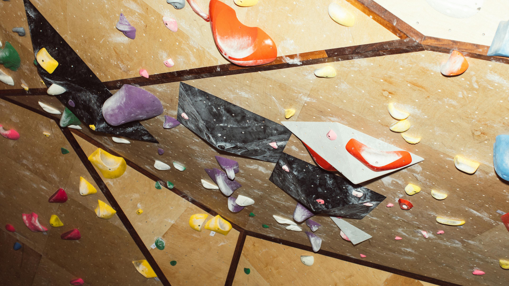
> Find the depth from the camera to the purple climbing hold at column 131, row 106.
Roughly 3.55 m from the viewpoint.
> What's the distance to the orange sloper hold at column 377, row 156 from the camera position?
3.13 m, roughly.
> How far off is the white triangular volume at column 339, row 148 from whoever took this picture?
Estimated at 3.22 m.
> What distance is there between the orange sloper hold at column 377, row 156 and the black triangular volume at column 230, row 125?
It comes to 1.15 m.
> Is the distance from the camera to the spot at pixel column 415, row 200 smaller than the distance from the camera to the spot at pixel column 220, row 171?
yep
